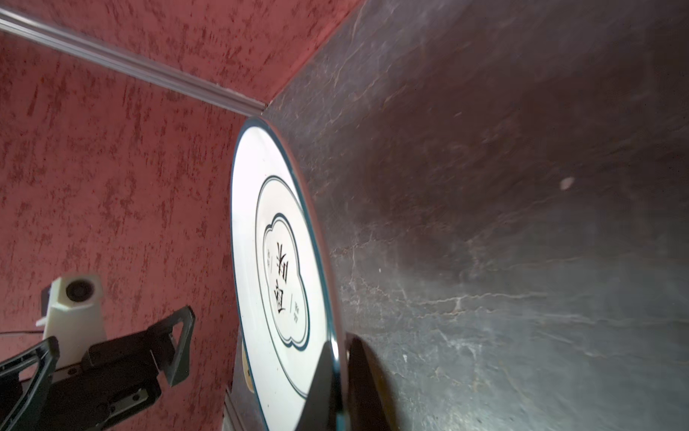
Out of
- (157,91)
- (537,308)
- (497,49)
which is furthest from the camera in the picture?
(157,91)

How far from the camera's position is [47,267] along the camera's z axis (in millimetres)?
492

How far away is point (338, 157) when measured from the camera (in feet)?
1.22

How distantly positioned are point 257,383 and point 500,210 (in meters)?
0.22

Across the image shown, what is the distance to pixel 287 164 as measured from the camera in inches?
4.03

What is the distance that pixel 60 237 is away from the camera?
50.4cm

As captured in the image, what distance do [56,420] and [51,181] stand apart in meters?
0.53

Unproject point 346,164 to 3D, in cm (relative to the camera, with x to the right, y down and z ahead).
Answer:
(0.2, -6.7, 35.3)

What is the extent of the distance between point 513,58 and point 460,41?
0.189ft

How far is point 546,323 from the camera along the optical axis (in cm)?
16.3

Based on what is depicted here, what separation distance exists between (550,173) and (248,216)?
21.0 cm

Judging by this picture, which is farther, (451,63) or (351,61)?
(351,61)

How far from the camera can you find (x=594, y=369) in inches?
5.67

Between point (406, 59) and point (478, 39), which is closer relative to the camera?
point (478, 39)

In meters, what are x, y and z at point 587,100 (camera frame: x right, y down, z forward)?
(0.148, -0.066, 0.158)

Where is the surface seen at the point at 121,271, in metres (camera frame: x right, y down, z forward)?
(-0.507, 0.118, 0.560)

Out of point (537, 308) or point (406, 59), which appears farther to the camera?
point (406, 59)

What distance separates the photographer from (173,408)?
0.61 m

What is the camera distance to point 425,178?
24.6 cm

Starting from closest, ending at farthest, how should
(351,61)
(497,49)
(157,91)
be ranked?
(497,49) → (351,61) → (157,91)

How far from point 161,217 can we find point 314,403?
700mm

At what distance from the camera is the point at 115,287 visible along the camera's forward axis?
0.55 meters

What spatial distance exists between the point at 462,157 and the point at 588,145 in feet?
0.26
